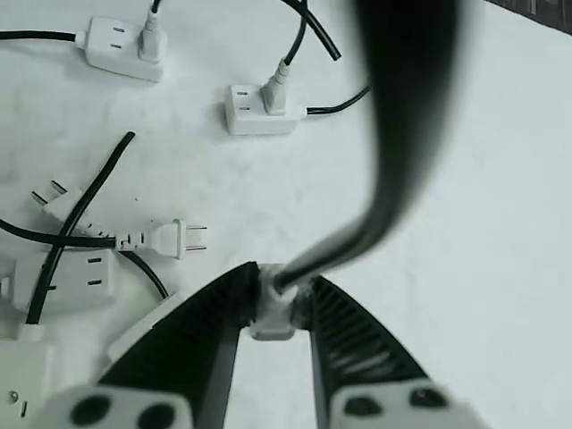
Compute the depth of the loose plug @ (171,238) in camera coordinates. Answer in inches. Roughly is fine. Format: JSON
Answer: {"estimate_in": 9}
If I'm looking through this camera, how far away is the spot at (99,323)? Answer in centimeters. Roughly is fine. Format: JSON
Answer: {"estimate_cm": 22}
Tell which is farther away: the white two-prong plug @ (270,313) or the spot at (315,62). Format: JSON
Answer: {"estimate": "spot at (315,62)"}
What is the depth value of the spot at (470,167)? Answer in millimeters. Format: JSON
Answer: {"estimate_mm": 308}
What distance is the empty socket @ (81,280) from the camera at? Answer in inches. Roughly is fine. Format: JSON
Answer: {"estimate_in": 8}
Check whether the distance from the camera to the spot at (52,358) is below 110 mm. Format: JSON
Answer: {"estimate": false}
